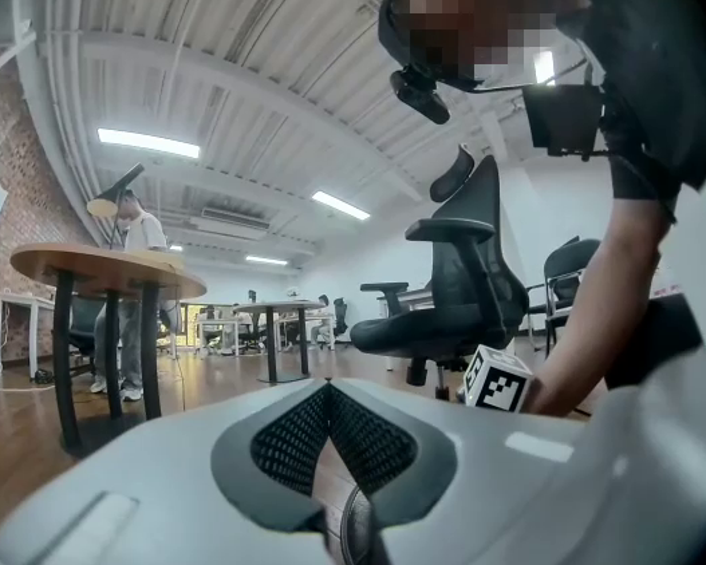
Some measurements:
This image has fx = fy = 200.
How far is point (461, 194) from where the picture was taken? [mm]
776 millimetres.
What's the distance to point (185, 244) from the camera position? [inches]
146.9 inches.
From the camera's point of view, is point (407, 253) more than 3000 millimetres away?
Yes.
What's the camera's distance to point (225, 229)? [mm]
3247 millimetres.
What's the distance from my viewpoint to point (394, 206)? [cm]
377.5 centimetres.
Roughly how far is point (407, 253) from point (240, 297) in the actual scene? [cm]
391.0 centimetres.
